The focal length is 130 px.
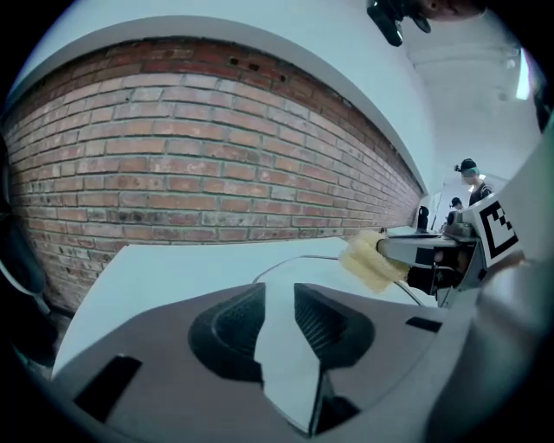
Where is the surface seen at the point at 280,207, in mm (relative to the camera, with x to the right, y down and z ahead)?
(8, -52, 529)

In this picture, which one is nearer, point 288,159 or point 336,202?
point 288,159

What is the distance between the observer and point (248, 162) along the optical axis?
1.383ft

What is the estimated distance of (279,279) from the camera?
280mm

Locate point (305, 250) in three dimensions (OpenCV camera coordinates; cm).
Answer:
(9.1, 10.3, 42.8)

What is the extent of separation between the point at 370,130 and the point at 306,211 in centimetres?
68.8

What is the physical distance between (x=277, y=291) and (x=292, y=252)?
0.559 ft

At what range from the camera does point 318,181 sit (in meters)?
0.570

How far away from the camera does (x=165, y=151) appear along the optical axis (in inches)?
11.74

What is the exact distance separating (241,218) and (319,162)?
413mm

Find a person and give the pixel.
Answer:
(469, 173)

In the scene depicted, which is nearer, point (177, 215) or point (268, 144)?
point (177, 215)

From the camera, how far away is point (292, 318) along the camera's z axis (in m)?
0.188

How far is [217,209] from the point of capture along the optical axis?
42.8 centimetres

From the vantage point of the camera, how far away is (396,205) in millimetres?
1117

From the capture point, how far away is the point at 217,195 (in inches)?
16.26

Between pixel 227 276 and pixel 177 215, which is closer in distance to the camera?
pixel 227 276

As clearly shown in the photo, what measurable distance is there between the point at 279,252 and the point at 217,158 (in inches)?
13.98
